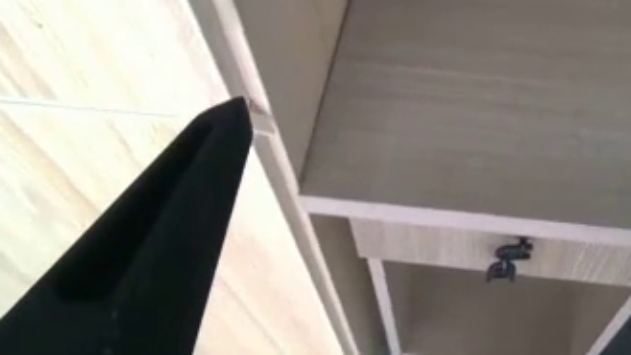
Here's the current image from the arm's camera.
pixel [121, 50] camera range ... 34.4 centimetres
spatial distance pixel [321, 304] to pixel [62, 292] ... 56.5 centimetres
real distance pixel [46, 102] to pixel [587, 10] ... 42.4 centimetres
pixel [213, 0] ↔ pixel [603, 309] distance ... 61.5 centimetres
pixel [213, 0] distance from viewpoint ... 31.8 centimetres
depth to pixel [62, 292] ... 9.0 centimetres
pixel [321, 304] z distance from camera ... 64.3 centimetres
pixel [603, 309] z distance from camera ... 72.8 centimetres
